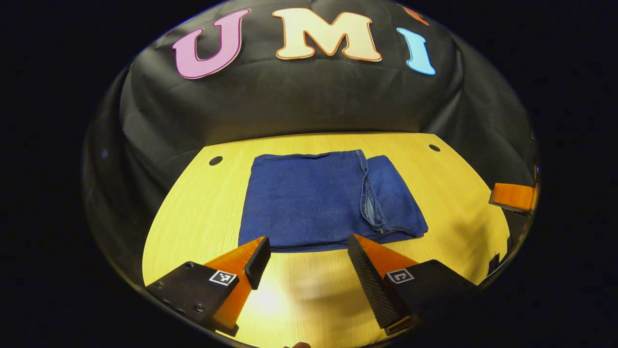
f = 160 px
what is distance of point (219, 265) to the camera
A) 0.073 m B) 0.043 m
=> A) 0.073 m
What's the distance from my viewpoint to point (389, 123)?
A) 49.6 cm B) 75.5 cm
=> A) 49.6 cm
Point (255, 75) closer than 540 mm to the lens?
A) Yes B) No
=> A) Yes
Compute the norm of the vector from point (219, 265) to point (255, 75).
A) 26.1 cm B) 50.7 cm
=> B) 50.7 cm
